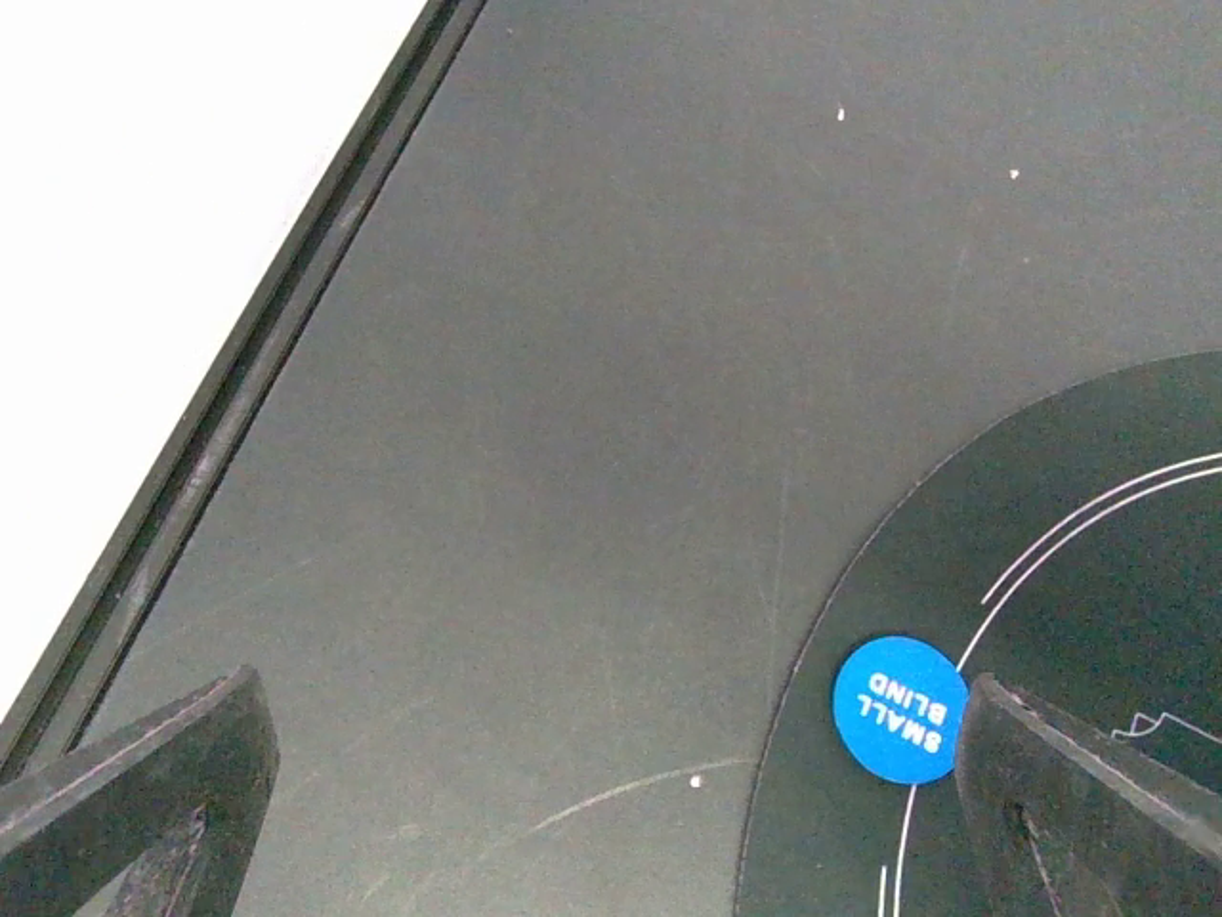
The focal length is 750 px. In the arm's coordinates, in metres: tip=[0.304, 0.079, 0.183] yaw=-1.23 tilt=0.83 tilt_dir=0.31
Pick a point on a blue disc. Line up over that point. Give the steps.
Blue disc: at (898, 696)
Spot straight below the gripper: (603, 750)
Offset right in the picture ≈ 0.102 m
Offset up in the picture ≈ 0.018 m
Picture right, in the arm's axes = (cos(yaw), sin(yaw)) = (cos(-1.23), sin(-1.23)) = (0.334, -0.942)
Picture up, in the arm's axes = (-sin(yaw), cos(yaw)) = (0.942, 0.334)
Move = offset right * picture right + offset up * picture up = 0.102 * (0.334, -0.942) + 0.018 * (0.942, 0.334) = (0.051, -0.090) m
Target = tip + move = (0.304, 0.079) + (0.051, -0.090) = (0.355, -0.011) m
Length of the move = sqrt(0.051^2 + (-0.090)^2) = 0.103 m
Already lined up (within 0.02 m)? 0.103 >= 0.02, so no
